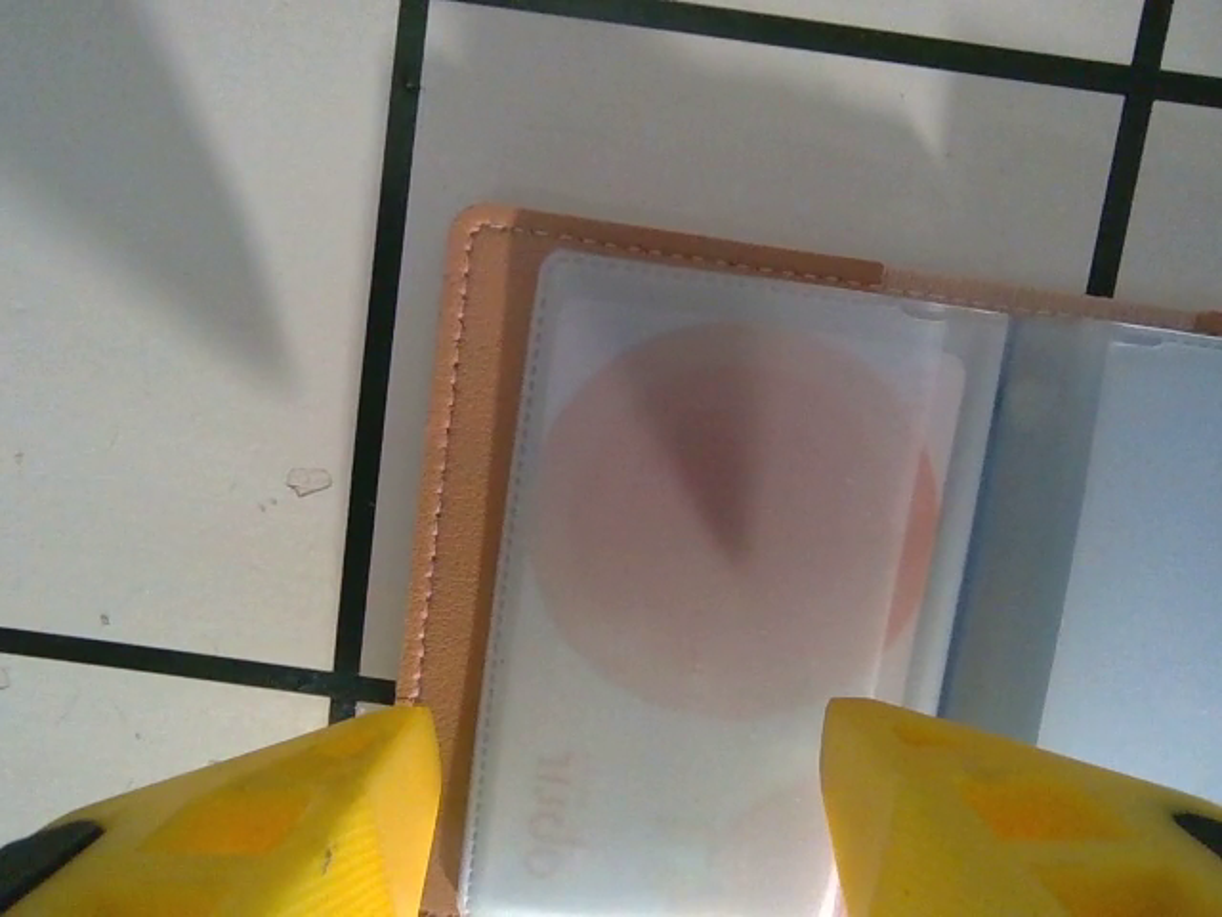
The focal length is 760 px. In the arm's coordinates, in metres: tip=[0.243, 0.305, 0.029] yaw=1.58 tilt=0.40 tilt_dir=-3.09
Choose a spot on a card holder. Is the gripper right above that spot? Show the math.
Card holder: pixel (436, 537)
Going straight down, the gripper lands at: (628, 704)
Offset right in the picture ~ -0.027 m
Offset up in the picture ~ 0.023 m
Picture right, in the arm's axes = (cos(yaw), sin(yaw)) = (cos(1.58), sin(1.58)) = (-0.009, 1.000)
Picture up, in the arm's axes = (-sin(yaw), cos(yaw)) = (-1.000, -0.009)
Move = offset right * picture right + offset up * picture up = -0.027 * (-0.009, 1.000) + 0.023 * (-1.000, -0.009) = (-0.023, -0.027) m
Goal = tip + move = (0.243, 0.305) + (-0.023, -0.027) = (0.220, 0.278) m
Distance to move = sqrt((-0.023)**2 + (-0.027)**2) = 0.035 m
Lined up (within 0.02 m)? 0.035 >= 0.02, so no
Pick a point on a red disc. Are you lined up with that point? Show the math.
Red disc: pixel (724, 556)
Going straight down, the gripper lands at: (628, 704)
Offset right in the picture ~ 0.014 m
Offset up in the picture ~ 0.021 m
Picture right, in the arm's axes = (cos(yaw), sin(yaw)) = (cos(1.58), sin(1.58)) = (-0.009, 1.000)
Picture up, in the arm's axes = (-sin(yaw), cos(yaw)) = (-1.000, -0.009)
Move = offset right * picture right + offset up * picture up = 0.014 * (-0.009, 1.000) + 0.021 * (-1.000, -0.009) = (-0.021, 0.014) m
Goal = tip + move = (0.243, 0.305) + (-0.021, 0.014) = (0.222, 0.319) m
Distance to move = sqrt((-0.021)**2 + 0.014**2) = 0.025 m
Lined up (within 0.02 m)? 0.025 >= 0.02, so no
